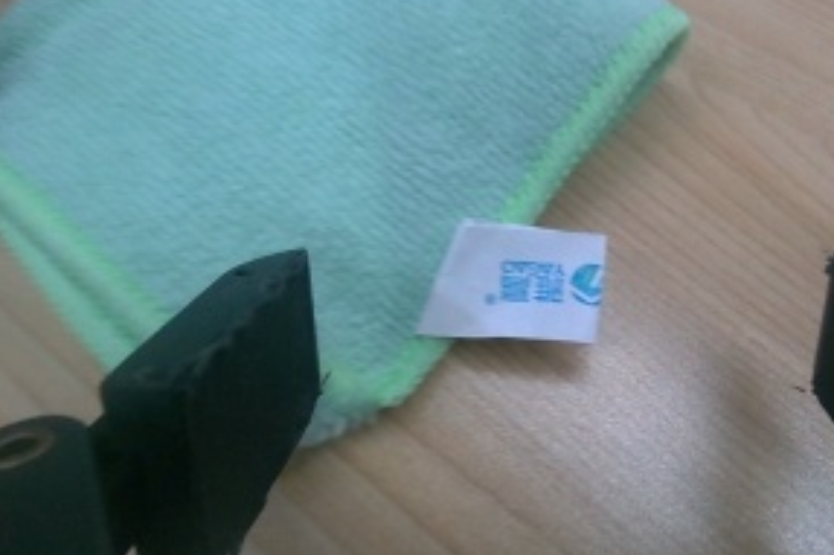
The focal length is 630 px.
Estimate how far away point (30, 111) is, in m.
0.137
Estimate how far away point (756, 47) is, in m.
0.153
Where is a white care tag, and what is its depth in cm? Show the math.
Position in the image: (521, 274)
Edges: (437, 277), (602, 288)
Span in pixels = √((602 − 437)² + (288 − 277)²) = 165 px
Physical span ≈ 2.9 cm
Depth = focal length × physical span ÷ span in pixels = 630 × 2.9 ÷ 165 = 11.1 cm
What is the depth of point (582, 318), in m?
0.110
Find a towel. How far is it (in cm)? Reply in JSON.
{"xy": [324, 77], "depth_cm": 13.1}
